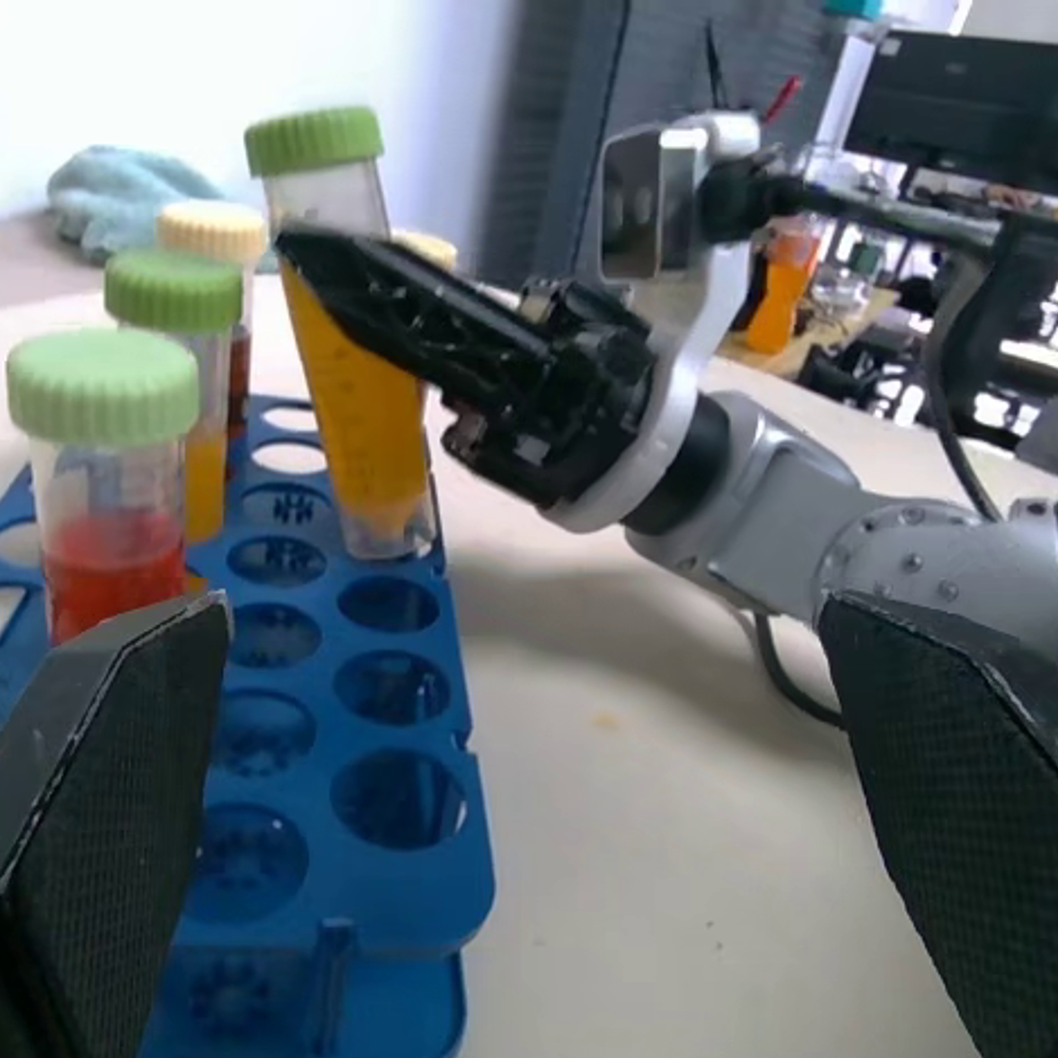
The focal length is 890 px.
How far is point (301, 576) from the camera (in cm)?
25.3
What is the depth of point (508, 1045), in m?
0.180
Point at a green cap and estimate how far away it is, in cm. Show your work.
Location: (104, 389)
Endpoints: (7, 388), (197, 388)
Size in pixels = 197 - 7 = 190 px
Physical size: about 3.3 cm
Depth = focal length * physical size / size in pixels = 890 * 3.3 / 190 = 15.5 cm
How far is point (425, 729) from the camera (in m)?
0.197
